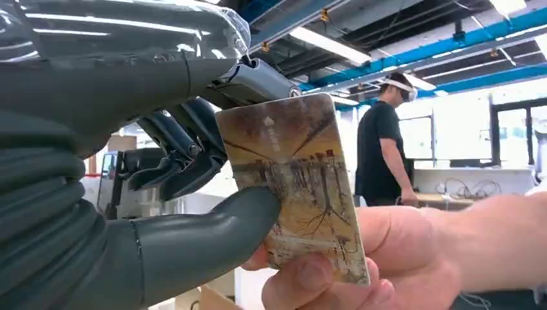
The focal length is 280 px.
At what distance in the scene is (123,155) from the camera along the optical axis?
958 millimetres

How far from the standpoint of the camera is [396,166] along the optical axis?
4.663ft
